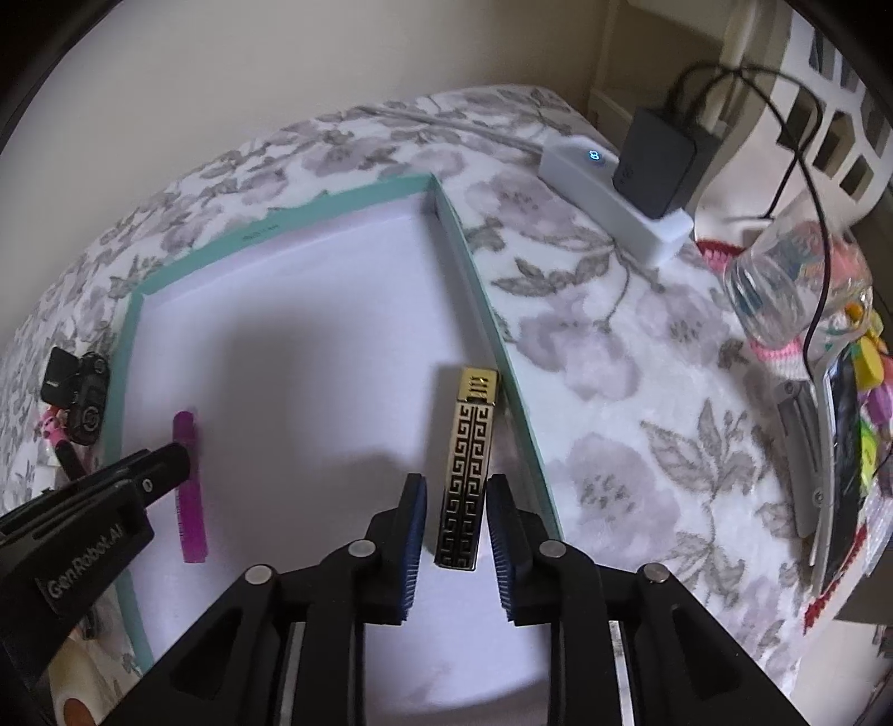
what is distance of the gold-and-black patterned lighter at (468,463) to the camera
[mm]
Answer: Roughly 127 millimeters from the viewpoint.
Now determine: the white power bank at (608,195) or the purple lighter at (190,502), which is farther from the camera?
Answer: I think the white power bank.
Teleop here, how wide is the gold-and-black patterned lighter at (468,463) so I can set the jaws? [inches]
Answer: 0.6 inches
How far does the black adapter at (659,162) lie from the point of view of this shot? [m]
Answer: It's roughly 0.130 meters from the lens.
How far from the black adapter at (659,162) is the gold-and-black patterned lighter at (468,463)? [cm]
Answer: 18.5 centimeters or so.
